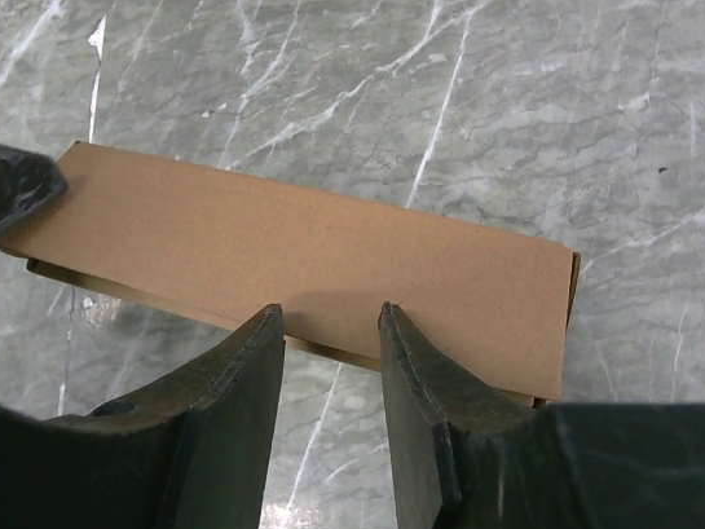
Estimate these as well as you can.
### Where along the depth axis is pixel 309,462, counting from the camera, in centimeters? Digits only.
24.3

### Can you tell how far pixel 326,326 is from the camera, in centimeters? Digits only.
15.2

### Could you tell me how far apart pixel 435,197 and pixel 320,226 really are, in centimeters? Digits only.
11.3

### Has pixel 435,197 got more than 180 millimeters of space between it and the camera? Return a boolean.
true

